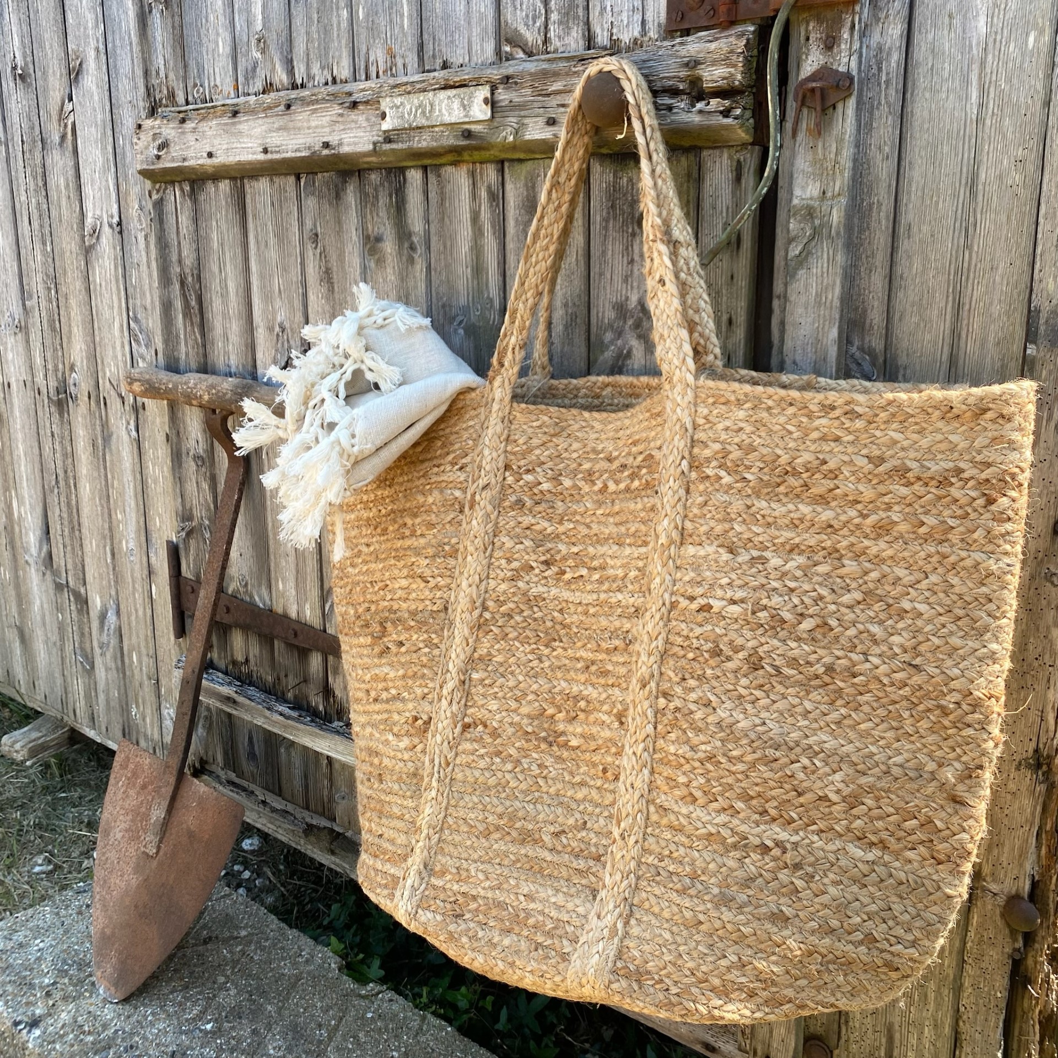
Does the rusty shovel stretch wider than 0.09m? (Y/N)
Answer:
Y.
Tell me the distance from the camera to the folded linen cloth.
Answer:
I'd estimate 1.1m.
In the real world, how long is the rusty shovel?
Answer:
Best guess, 0.6m.
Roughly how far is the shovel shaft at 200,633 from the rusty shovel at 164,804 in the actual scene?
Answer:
It comes to 0.2m.
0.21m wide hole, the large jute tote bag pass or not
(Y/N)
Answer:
N.
